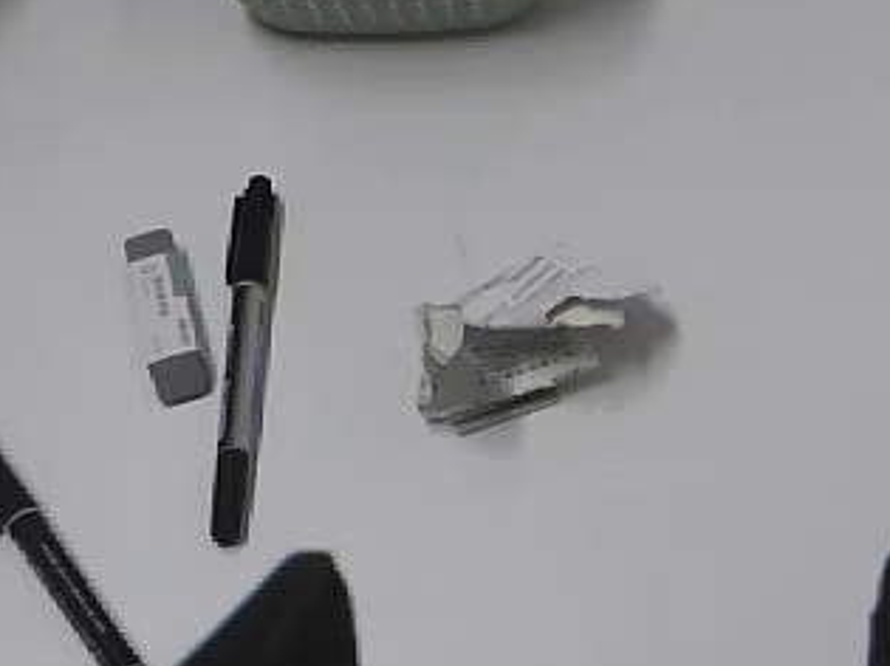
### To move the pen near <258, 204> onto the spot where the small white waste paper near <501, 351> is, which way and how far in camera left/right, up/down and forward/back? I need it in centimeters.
right by 8.4 / down by 4.9 / back by 5.0

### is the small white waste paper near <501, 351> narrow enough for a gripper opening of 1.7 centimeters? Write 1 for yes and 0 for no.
0

